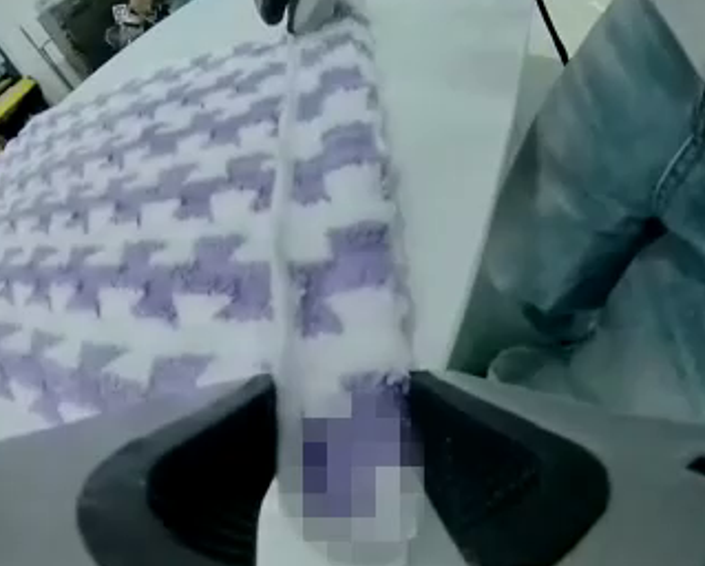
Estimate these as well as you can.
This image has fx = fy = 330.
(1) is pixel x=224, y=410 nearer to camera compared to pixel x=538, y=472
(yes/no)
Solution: no
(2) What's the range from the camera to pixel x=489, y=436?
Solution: 7.1 centimetres
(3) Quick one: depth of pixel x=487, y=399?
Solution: 8.6 centimetres
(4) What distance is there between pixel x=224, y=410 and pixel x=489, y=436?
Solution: 6.5 centimetres
